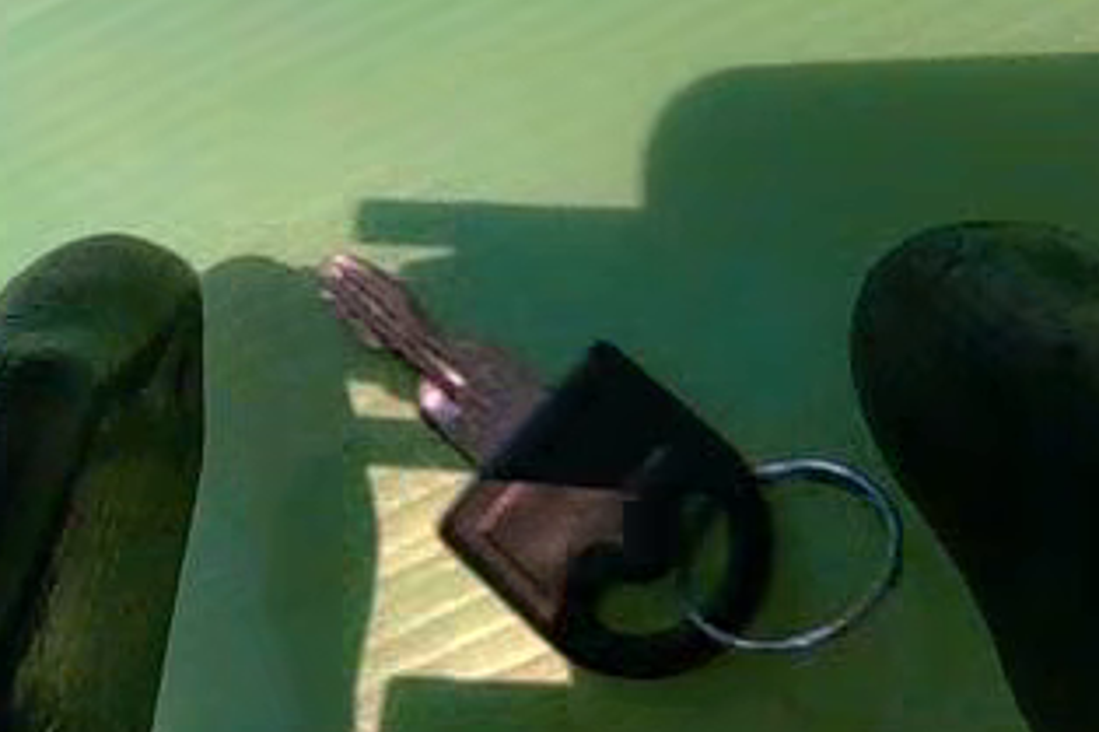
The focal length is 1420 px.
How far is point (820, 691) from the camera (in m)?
0.103
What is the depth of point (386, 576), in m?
0.114
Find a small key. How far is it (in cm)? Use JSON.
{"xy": [600, 464], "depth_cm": 10.8}
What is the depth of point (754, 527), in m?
0.105
